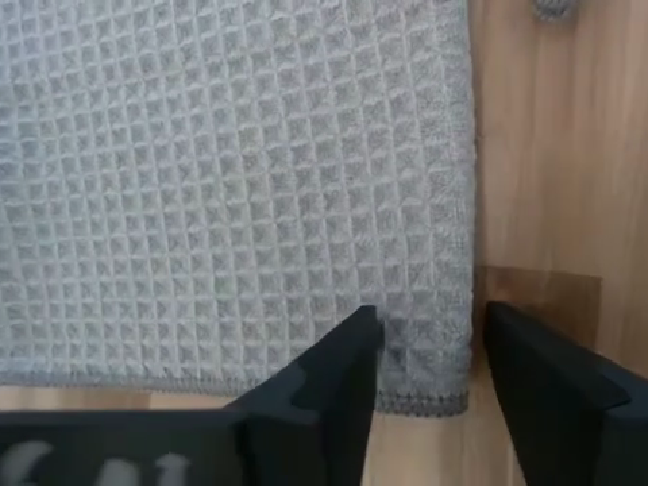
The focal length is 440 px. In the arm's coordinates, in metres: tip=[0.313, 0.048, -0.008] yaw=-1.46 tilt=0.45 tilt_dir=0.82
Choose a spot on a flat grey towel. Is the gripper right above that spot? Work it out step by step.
Flat grey towel: at (209, 176)
Going straight down, the gripper lands at: (429, 323)
Error right in the picture: about -0.059 m
Error up in the picture: about 0.038 m
Picture right, in the arm's axes = (cos(yaw), sin(yaw)) = (cos(-1.46), sin(-1.46)) = (0.111, -0.994)
Picture up, in the arm's axes = (-sin(yaw), cos(yaw)) = (0.994, 0.111)
Move = error right * picture right + error up * picture up = -0.059 * (0.111, -0.994) + 0.038 * (0.994, 0.111) = (0.031, 0.063) m
New position = tip + move = (0.313, 0.048) + (0.031, 0.063) = (0.344, 0.111) m
Length of the move = sqrt(0.031^2 + 0.063^2) = 0.070 m
Lined up (within 0.02 m)? 0.070 >= 0.02, so no
